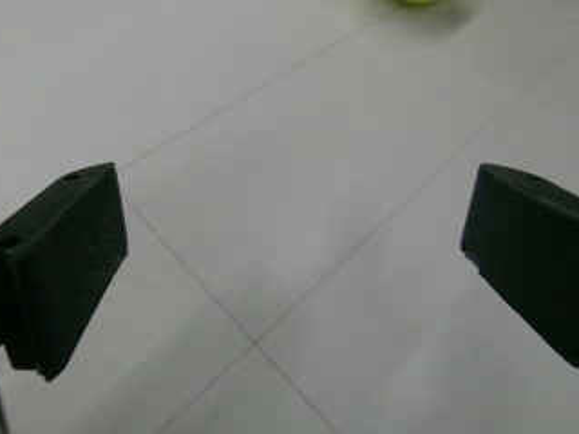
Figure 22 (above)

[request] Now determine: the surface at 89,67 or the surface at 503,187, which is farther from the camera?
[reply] surface at 89,67
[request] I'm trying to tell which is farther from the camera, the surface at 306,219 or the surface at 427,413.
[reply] surface at 306,219
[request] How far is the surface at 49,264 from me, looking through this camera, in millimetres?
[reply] 65
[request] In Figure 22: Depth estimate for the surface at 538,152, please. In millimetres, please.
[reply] 188
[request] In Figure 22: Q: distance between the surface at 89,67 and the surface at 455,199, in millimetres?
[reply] 193
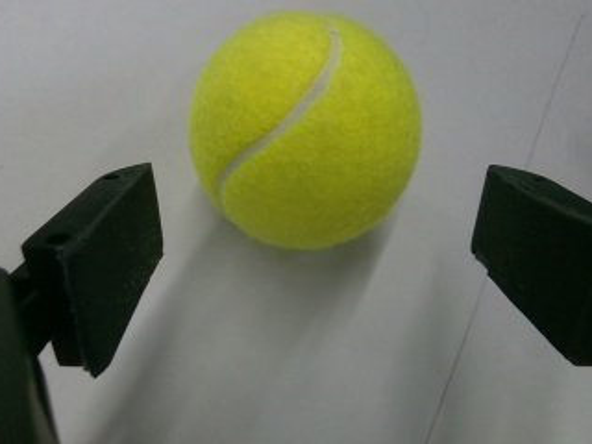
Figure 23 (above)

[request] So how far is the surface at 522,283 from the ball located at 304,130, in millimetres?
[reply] 58
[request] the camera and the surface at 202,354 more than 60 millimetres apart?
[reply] yes
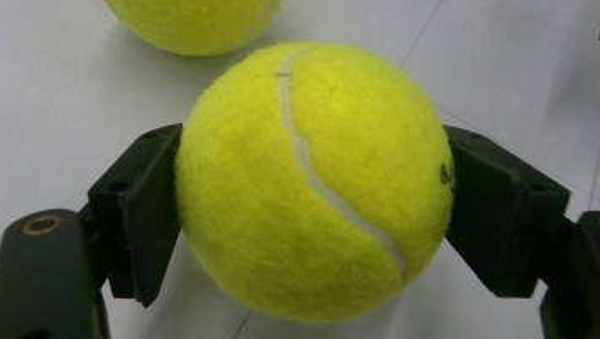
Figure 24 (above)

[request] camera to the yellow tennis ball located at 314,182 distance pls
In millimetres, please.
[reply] 71
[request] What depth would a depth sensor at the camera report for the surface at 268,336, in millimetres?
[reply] 106
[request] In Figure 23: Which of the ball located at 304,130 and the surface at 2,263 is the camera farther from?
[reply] surface at 2,263
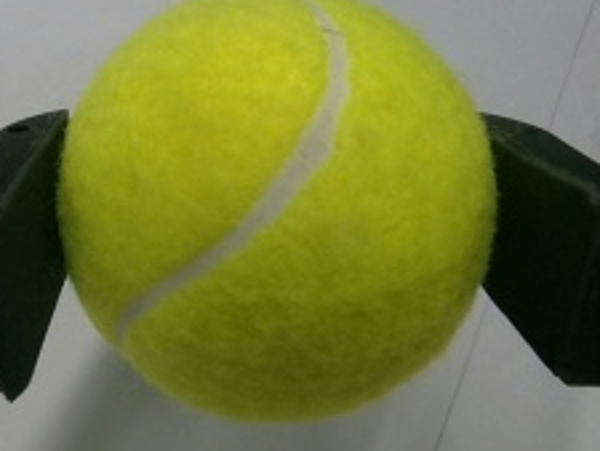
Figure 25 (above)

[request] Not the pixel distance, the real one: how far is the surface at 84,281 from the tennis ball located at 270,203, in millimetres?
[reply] 35
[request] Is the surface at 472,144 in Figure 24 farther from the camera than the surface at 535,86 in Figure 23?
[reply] no
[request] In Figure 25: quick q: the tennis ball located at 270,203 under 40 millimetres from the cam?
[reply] no
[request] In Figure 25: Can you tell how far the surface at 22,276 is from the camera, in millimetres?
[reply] 79
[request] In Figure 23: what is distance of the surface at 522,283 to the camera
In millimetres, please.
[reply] 86
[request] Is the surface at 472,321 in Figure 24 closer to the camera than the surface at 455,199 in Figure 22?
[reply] yes
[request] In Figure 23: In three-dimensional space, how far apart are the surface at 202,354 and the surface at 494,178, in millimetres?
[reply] 93
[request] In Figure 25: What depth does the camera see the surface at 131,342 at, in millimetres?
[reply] 84
